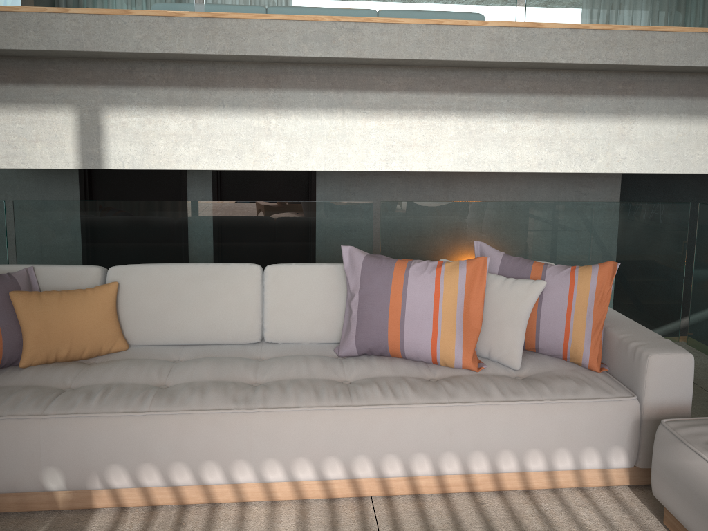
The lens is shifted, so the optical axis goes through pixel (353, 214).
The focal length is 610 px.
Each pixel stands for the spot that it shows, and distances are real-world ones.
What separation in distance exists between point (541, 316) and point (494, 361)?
0.30 metres

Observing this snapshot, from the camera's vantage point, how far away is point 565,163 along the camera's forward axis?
11.4 feet

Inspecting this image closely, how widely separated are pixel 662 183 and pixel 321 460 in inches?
279

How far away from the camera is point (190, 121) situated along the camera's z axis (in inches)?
128

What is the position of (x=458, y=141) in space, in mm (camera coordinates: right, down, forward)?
(583, -405, 3402)

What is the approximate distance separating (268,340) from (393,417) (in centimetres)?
87

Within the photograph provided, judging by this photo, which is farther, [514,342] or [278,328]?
[278,328]

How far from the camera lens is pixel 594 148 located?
3480 millimetres

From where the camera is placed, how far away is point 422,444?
2.31 meters

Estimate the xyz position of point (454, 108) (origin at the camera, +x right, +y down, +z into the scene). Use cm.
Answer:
(56, -58, 338)

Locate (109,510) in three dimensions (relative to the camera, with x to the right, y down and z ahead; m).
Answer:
(-0.91, 1.10, 2.27)

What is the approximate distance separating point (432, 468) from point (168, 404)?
1022 millimetres

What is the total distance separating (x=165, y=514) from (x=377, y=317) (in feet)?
3.70

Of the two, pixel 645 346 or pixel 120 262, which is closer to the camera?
pixel 645 346

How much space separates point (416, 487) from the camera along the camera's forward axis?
2.37 metres

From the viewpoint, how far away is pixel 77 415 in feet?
7.15

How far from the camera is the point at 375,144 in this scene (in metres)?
3.36

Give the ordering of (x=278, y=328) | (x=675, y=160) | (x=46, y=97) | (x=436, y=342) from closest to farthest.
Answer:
(x=436, y=342)
(x=278, y=328)
(x=46, y=97)
(x=675, y=160)

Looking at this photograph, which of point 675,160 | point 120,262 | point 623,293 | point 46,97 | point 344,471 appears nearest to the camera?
point 344,471

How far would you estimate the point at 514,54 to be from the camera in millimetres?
3075

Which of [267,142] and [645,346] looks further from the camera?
[267,142]

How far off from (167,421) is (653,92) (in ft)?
10.00

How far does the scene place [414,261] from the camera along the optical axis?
279 centimetres
